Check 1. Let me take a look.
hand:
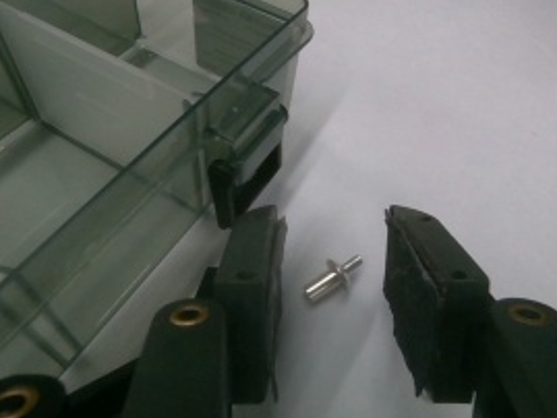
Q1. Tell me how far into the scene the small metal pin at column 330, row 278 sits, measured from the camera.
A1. 11.2 centimeters

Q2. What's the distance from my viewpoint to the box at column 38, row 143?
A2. 13.2 centimeters

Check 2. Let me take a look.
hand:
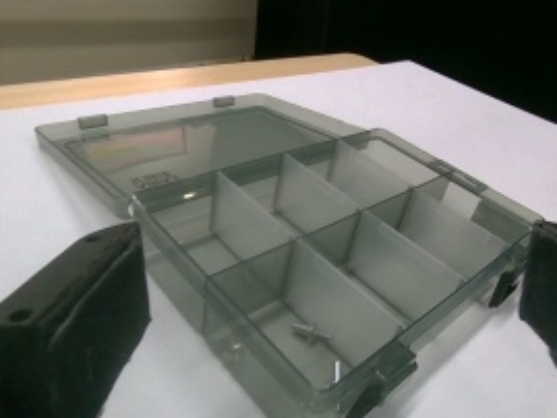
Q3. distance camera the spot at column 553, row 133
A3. 50.3 centimeters

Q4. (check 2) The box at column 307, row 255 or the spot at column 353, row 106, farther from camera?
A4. the spot at column 353, row 106

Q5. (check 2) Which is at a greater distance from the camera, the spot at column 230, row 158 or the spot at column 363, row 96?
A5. the spot at column 363, row 96

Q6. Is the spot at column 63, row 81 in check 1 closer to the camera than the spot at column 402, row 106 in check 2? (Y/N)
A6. Y

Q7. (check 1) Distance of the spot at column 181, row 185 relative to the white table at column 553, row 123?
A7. 14.0 centimeters

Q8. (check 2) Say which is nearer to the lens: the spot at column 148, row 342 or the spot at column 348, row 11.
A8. the spot at column 148, row 342

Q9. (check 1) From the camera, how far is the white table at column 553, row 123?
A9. 16.2 centimeters

